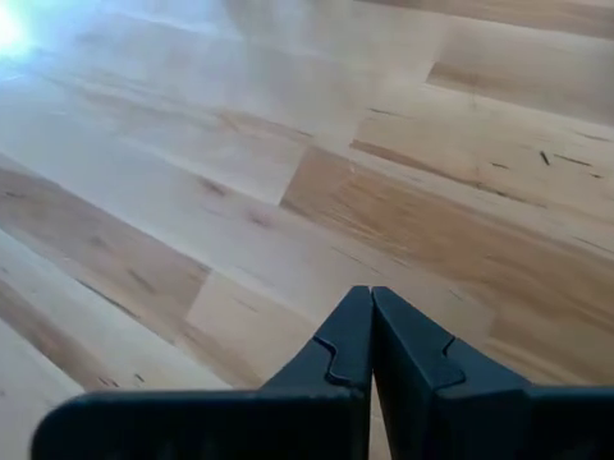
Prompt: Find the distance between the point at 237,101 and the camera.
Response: about 257 mm

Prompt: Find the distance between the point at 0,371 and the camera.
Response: about 258 mm

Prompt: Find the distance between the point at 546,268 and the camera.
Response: about 166 mm

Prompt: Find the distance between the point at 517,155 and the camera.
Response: about 184 mm

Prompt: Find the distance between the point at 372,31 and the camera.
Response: about 236 mm

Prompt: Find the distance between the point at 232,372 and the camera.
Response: about 203 mm

